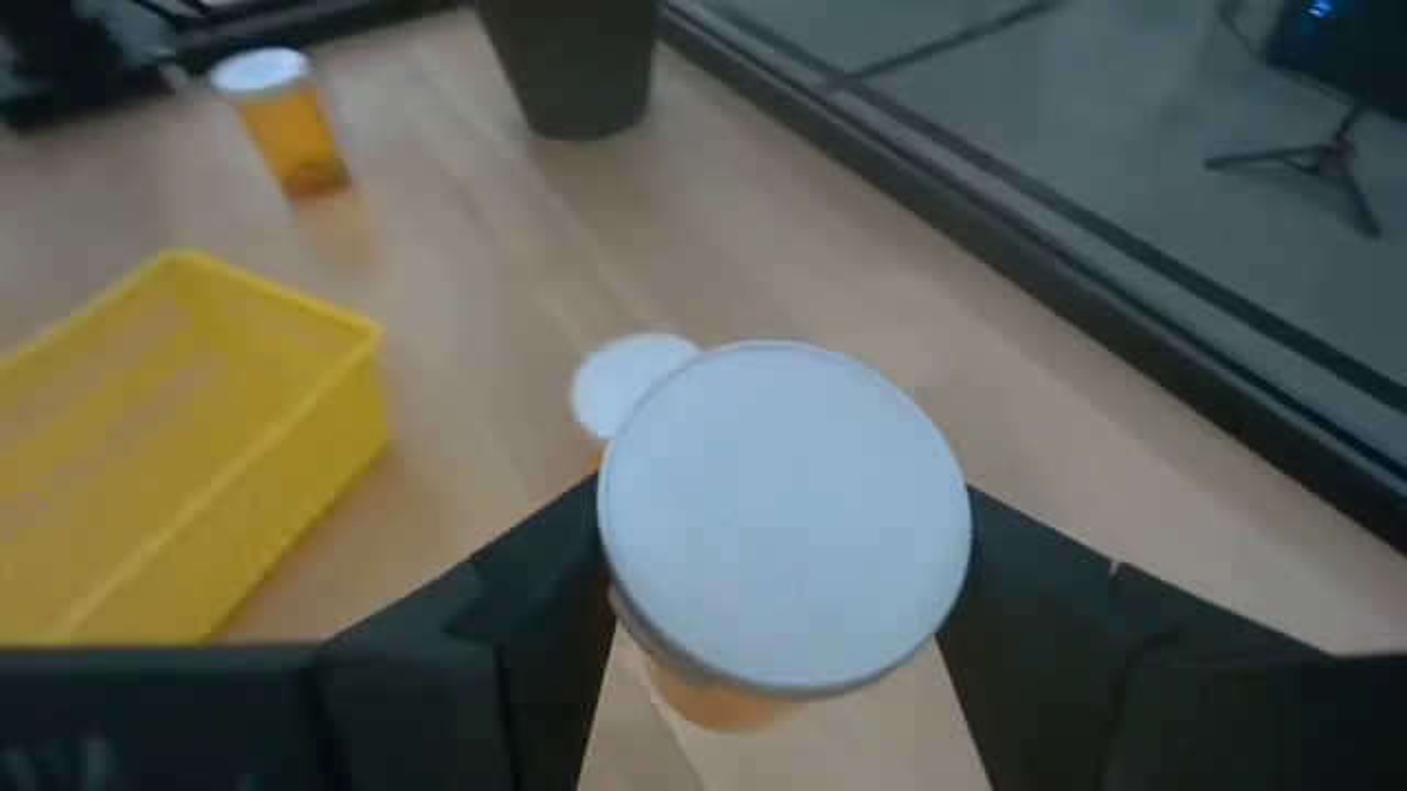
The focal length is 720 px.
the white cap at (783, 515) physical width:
45 millimeters
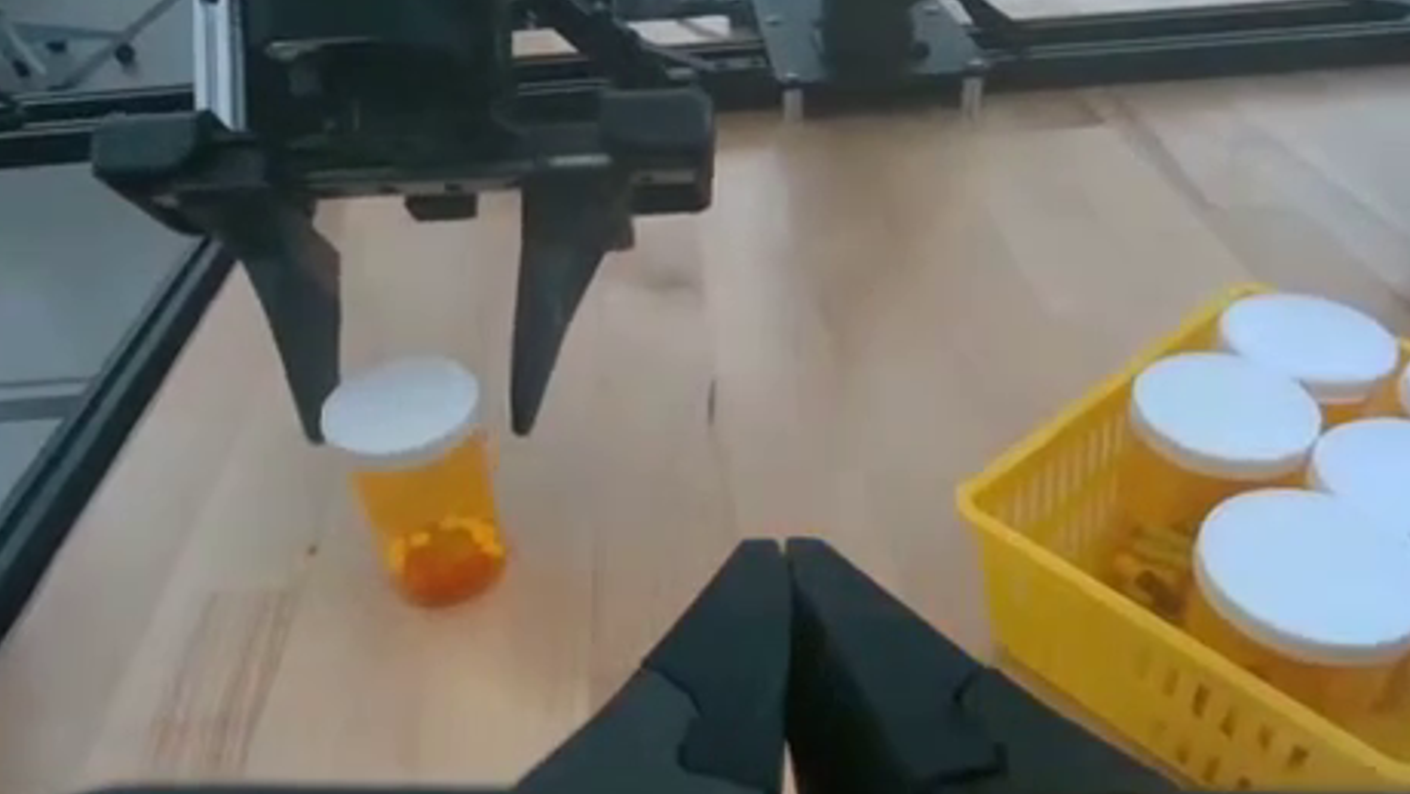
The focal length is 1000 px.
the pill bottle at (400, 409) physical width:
39 millimeters
